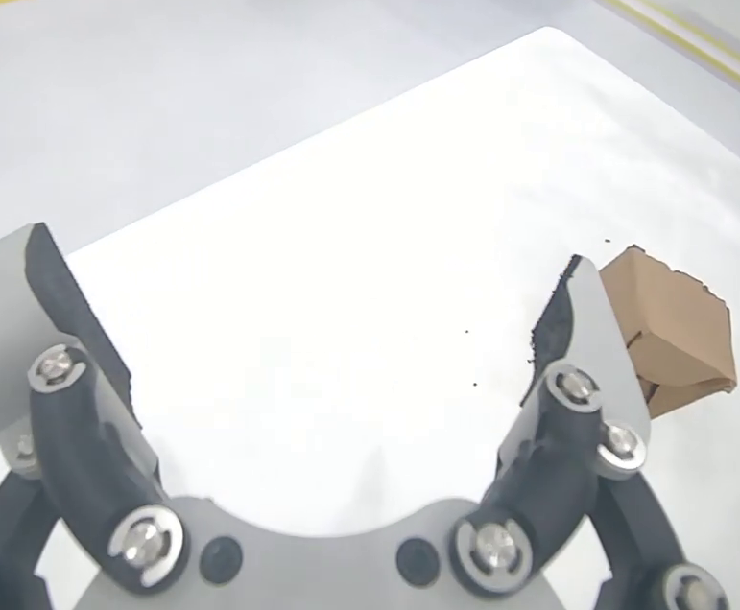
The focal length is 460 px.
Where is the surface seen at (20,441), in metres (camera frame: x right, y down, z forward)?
(-0.059, 0.024, 0.075)

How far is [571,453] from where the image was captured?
78 mm

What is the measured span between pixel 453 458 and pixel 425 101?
1.217ft

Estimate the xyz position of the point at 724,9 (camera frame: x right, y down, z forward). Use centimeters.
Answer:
(189.8, -155.1, 229.3)

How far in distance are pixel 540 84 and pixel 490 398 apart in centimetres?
45.0

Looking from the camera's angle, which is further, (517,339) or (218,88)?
(218,88)

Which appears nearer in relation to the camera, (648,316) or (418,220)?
(648,316)

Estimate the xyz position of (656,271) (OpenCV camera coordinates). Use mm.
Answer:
(197, -23, 330)

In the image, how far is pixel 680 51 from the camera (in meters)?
2.418

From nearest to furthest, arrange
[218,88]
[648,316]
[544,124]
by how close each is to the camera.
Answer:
[648,316]
[544,124]
[218,88]

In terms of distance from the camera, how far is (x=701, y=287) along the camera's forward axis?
0.337m

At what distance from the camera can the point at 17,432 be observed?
0.075 m

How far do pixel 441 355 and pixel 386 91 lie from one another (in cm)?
134.7

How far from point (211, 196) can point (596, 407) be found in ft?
1.061

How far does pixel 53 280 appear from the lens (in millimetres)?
87

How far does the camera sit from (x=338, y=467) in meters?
0.283

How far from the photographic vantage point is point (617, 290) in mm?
337

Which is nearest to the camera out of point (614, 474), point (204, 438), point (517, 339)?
point (614, 474)

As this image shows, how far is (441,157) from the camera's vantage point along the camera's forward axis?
0.457 meters

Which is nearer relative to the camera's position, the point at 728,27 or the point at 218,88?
the point at 218,88

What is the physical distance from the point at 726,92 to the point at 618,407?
3.016 meters

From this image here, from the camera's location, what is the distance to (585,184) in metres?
0.507

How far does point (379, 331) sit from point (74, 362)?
10.63 inches
